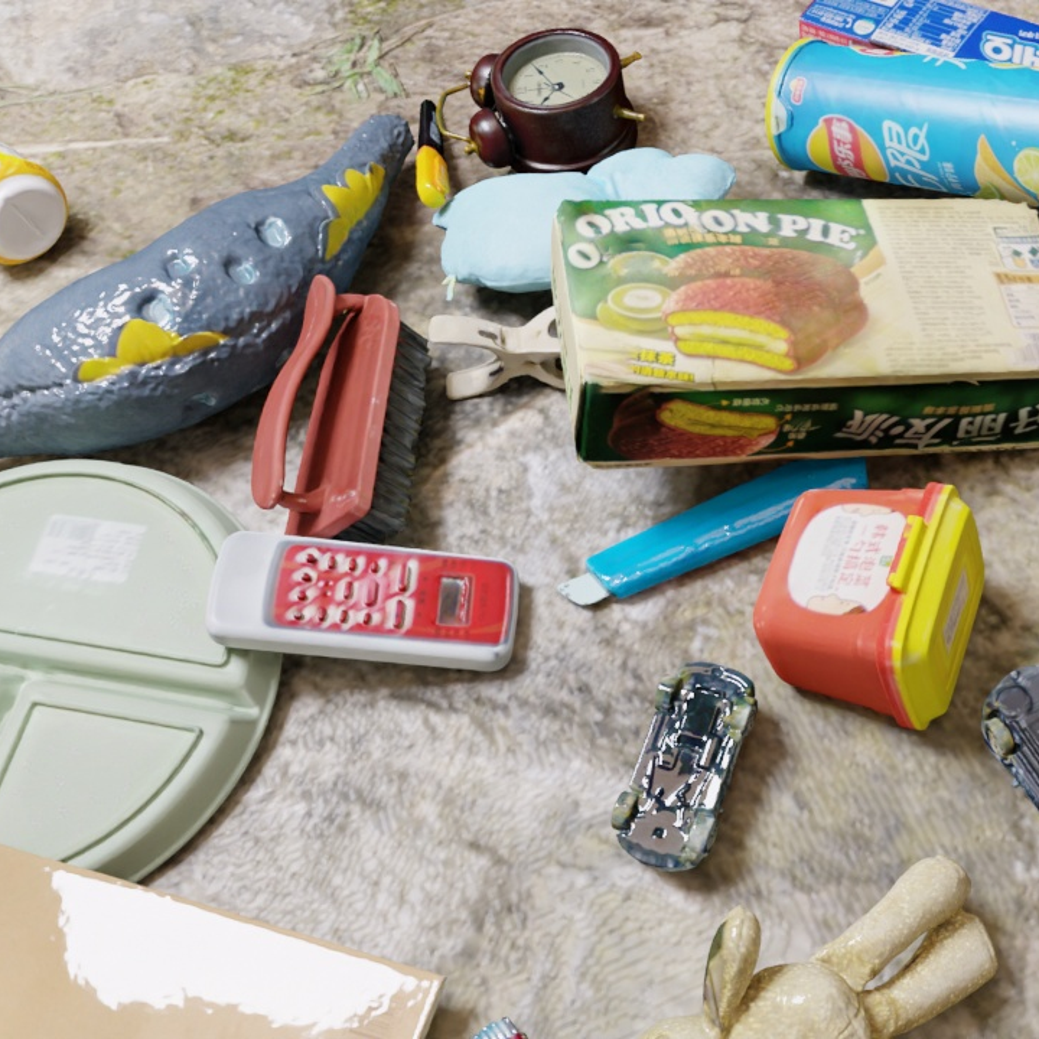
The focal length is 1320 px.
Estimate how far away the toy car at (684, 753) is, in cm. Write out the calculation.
Edges: (717, 664), (650, 865)
True size across the view ≈ 8.9 cm
Apparent size = √((717 - 650)² + (865 - 664)²) = 212 px
Distance = focal length · true size / apparent size = 1320 · 8.9 / 212 = 55.4 cm
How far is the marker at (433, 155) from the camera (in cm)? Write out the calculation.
Edges: (424, 100), (439, 209)
True size across the view ≈ 6.5 cm
Apparent size = √((439 - 424)² + (209 - 100)²) = 110 px
Distance = focal length · true size / apparent size = 1320 · 6.5 / 110 = 78.0 cm
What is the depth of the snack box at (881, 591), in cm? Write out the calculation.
Edges: (904, 489), (906, 728)
True size across the view ≈ 10.2 cm
Apparent size = √((906 - 904)² + (728 - 489)²) = 239 px
Distance = focal length · true size / apparent size = 1320 · 10.2 / 239 = 56.3 cm
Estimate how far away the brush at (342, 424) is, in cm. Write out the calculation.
Edges: (363, 295), (322, 538)
True size across the view ≈ 12.1 cm
Apparent size = √((363 - 322)² + (538 - 295)²) = 246 px
Distance = focal length · true size / apparent size = 1320 · 12.1 / 246 = 64.9 cm
